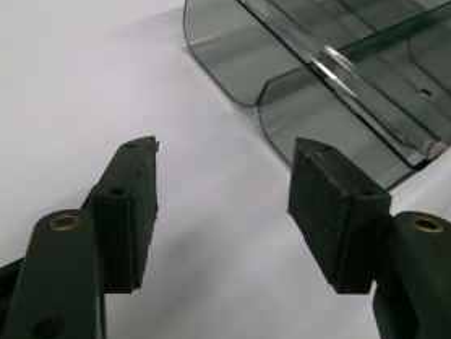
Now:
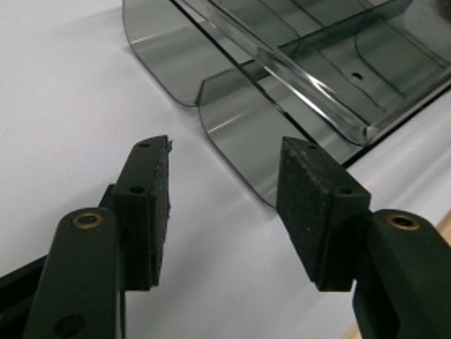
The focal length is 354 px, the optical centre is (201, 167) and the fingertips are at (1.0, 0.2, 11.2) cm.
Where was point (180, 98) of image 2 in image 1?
[239, 98]
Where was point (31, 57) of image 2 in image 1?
[94, 56]
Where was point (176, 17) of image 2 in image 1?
[239, 16]
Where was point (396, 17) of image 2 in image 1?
[449, 20]
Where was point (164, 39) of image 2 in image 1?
[224, 40]
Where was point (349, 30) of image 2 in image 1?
[403, 33]
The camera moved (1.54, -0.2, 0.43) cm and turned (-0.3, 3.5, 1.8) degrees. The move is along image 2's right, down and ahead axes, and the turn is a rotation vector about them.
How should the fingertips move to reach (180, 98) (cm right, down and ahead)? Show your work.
Same point in image 1: (239, 98)
Lens distortion: small
With the camera's turn undone = (239, 98) rotated by (0.3, -3.5, -1.8) degrees = (215, 96)
Disparity in x = 215 - 180 = 35 px
Pixels from centre = 215 - 201 = 14 px
Depth = (focal length · move right - pixels from centre · move ahead) / disparity = (354 · 1.54 - 14 · 0.43) / 35 = (545.16 - 6.02) / 35 = 539.14 / 35 = 15.4 cm
Right of the camera = (x - centre x) · depth / focal length = (180 - 201) · 15.4 / 354 = -0.9 cm
Down from the camera = (y - centre y) · depth / focal length = (98 - 167) · 15.4 / 354 = -3.0 cm
Offset = (right, down, depth) - fingertips = (-0.9, -3.0, 15.4) - (1.0, 0.2, 11.2) = (-1.9, -3.2, 4.2) cm
Between the fingers? no
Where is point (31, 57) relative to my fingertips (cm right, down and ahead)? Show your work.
Same point in image 1: (94, 56)
Lens distortion: small
With the camera's turn undone = (94, 56) rotated by (0.3, -3.5, -1.8) degrees = (66, 55)
Disparity in x = 66 - 31 = 35 px
Pixels from centre = 66 - 201 = -135 px
Depth = (focal length · move right - pixels from centre · move ahead) / disparity = (354 · 1.54 - (-135) · 0.43) / 35 = (545.16 - (-58.05)) / 35 = 603.21 / 35 = 17.2 cm
Right of the camera = (x - centre x) · depth / focal length = (31 - 201) · 17.2 / 354 = -8.3 cm
Down from the camera = (y - centre y) · depth / focal length = (57 - 167) · 17.2 / 354 = -5.3 cm
Offset = (right, down, depth) - fingertips = (-8.3, -5.3, 17.2) - (1.0, 0.2, 11.2) = (-9.3, -5.5, 6.0) cm
Between the fingers? no
